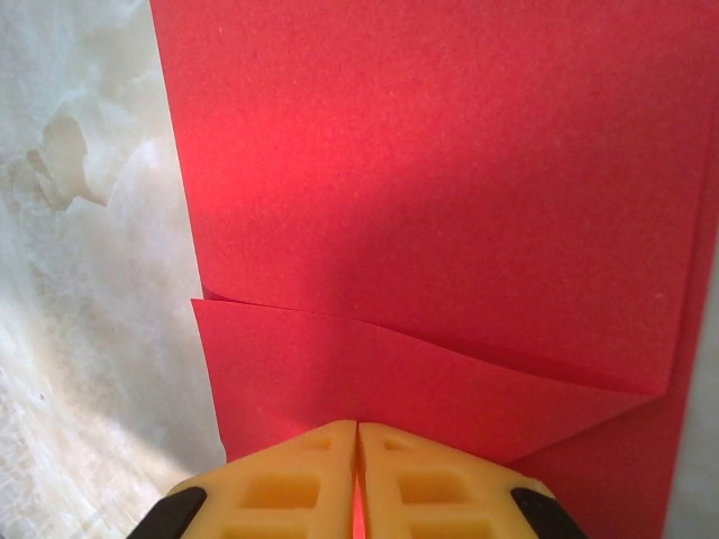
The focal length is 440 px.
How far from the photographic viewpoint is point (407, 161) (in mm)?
68

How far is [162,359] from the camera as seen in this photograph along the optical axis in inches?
5.08

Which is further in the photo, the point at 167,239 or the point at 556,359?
the point at 167,239

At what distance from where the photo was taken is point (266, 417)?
10.5cm

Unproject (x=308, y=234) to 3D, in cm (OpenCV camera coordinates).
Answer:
(-1.0, -0.8, 8.3)

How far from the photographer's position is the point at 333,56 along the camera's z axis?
70 mm

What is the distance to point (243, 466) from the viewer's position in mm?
70

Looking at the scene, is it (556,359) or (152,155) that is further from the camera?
(152,155)

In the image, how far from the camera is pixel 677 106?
0.161 feet

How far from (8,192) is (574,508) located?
0.195 meters

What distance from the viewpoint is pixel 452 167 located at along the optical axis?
6.5cm

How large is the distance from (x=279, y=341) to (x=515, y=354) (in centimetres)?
5.0

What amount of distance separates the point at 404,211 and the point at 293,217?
0.024 meters

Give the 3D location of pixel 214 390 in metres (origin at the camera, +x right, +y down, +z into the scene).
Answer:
(-0.038, 0.031, 0.116)

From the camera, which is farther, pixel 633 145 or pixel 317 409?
pixel 317 409

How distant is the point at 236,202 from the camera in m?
0.092

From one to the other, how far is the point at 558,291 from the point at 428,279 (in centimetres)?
2.0

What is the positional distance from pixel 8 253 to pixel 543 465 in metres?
0.202

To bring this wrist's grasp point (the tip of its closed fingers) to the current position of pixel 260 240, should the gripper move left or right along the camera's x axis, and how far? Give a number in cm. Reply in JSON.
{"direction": "left", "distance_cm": 2.1}

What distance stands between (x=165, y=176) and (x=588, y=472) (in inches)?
4.09

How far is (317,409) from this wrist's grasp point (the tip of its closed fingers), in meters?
0.012

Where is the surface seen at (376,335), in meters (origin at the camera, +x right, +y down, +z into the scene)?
(0.003, 0.011, 0.079)

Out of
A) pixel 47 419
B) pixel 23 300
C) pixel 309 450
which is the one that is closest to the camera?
pixel 309 450

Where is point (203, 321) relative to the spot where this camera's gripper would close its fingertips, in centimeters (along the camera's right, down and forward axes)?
(-4.0, -2.3, 1.7)

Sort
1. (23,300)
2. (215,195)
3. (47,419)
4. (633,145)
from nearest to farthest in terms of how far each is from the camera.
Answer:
(633,145)
(215,195)
(23,300)
(47,419)

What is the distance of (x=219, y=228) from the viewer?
0.320ft

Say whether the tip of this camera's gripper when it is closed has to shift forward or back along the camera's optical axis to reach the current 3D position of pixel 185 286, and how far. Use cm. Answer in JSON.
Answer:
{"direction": "forward", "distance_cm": 1.9}
